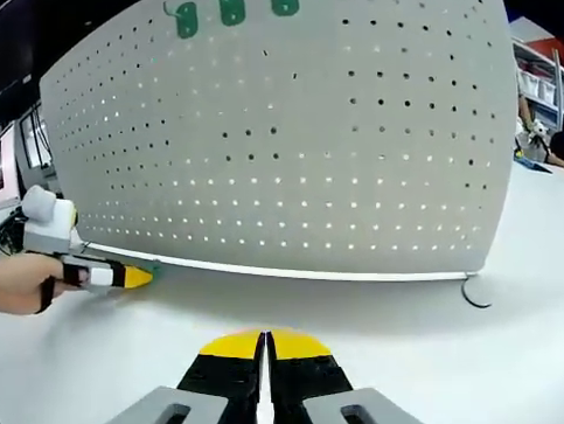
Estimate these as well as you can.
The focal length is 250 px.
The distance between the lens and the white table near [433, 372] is sixteen centimetres.
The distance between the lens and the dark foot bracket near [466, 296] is twenty-three centimetres.
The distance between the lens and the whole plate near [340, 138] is twenty-two centimetres.
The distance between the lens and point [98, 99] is twenty-five centimetres.
